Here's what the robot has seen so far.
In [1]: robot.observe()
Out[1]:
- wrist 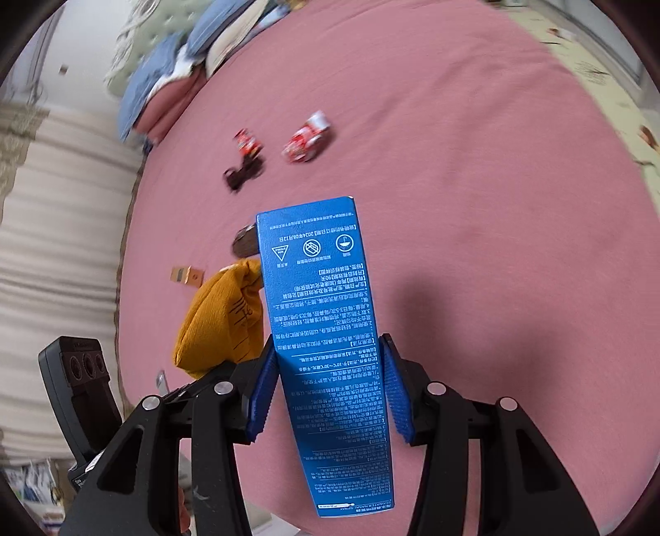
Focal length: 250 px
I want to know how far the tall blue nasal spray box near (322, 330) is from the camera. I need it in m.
Roughly 0.105m.
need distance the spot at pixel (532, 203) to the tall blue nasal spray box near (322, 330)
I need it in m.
Roughly 0.248m.
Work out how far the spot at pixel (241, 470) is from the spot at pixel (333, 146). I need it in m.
Roughly 0.594m.
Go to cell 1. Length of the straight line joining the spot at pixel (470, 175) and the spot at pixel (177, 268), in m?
Roughly 0.581m.
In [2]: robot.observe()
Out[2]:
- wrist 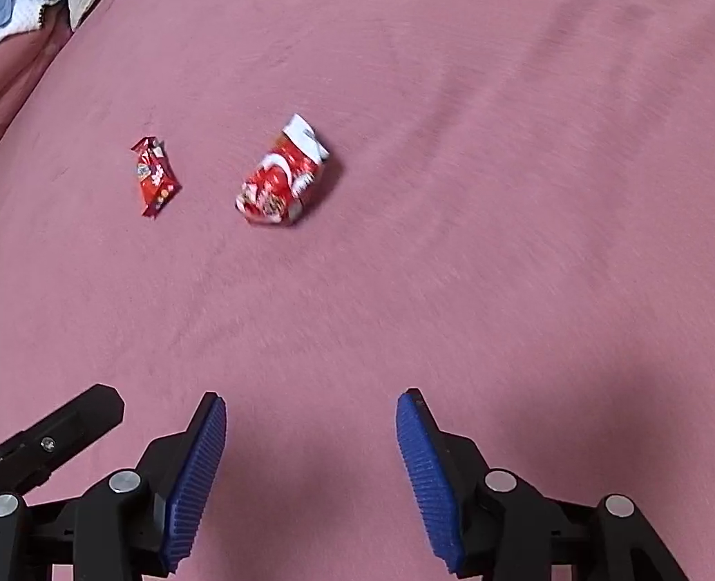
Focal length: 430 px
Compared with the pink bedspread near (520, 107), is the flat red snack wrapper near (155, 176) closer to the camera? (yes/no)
No.
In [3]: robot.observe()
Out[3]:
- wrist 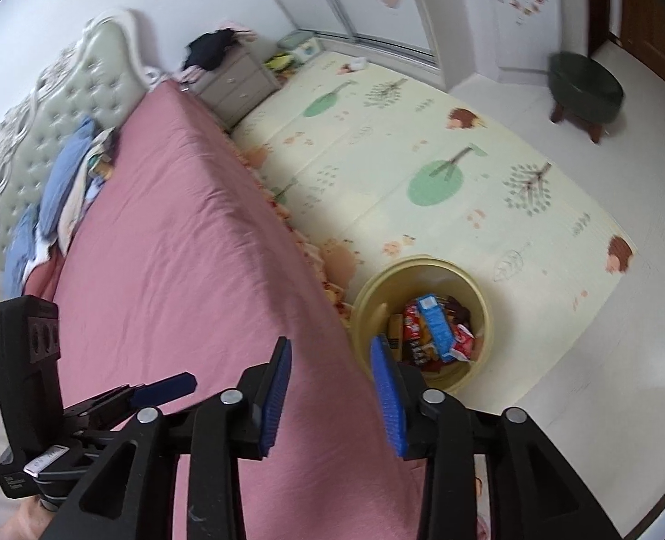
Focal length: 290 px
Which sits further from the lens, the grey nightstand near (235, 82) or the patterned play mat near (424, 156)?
The grey nightstand.
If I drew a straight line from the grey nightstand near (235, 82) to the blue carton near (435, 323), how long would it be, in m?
Roughly 1.570m.
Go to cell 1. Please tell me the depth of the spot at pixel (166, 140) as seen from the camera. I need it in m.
Roughly 1.119m.
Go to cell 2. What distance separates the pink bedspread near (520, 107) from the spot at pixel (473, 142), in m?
Roughly 0.044m.
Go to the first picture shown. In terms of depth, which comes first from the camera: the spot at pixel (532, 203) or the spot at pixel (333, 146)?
The spot at pixel (532, 203).
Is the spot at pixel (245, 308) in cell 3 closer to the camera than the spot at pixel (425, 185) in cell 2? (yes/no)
No.
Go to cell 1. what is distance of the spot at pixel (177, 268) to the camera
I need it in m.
Roughly 0.509m.
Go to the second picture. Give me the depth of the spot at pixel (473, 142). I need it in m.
Roughly 0.268m.
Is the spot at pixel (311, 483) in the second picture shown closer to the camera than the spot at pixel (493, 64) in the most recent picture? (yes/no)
Yes.
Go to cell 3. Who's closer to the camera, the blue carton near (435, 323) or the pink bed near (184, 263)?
The pink bed.
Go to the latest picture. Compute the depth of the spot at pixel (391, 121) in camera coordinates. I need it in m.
Roughly 1.035m.
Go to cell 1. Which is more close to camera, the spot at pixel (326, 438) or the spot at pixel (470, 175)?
The spot at pixel (326, 438).
